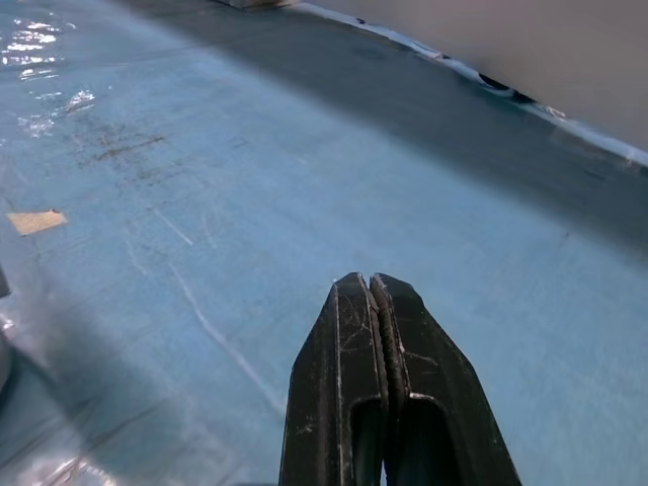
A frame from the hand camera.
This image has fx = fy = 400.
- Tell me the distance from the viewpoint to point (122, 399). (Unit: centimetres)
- ~16.4 centimetres
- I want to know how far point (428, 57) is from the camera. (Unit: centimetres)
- ~58.3 centimetres
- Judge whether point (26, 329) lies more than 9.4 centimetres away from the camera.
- yes
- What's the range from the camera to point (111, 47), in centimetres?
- ~45.8 centimetres
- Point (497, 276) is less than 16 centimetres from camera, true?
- no
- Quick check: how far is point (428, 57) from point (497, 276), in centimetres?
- ~45.0 centimetres
